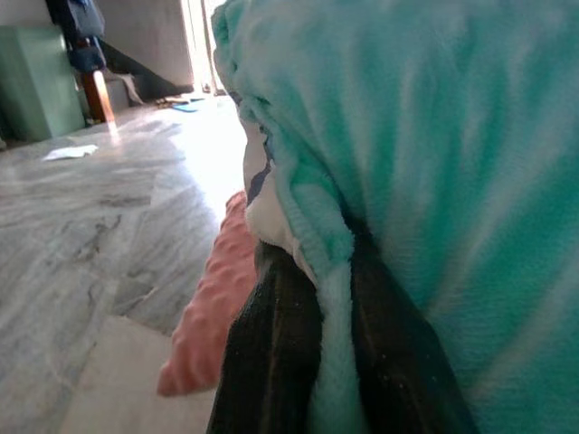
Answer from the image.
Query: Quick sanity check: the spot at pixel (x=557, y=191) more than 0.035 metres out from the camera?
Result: Yes.
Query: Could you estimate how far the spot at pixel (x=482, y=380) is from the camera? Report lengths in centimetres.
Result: The distance between the lens and the spot at pixel (x=482, y=380) is 7.2 centimetres.
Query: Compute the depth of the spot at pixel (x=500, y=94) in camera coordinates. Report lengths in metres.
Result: Looking through the camera, the spot at pixel (x=500, y=94) is about 0.086 metres away.
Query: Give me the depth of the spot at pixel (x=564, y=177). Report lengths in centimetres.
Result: From where the picture was taken, the spot at pixel (x=564, y=177) is about 7.7 centimetres away.
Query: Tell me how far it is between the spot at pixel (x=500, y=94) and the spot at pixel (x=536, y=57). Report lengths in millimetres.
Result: Going straight from the spot at pixel (x=500, y=94) to the spot at pixel (x=536, y=57) covers 12 millimetres.
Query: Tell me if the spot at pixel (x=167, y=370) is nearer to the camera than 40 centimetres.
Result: Yes.
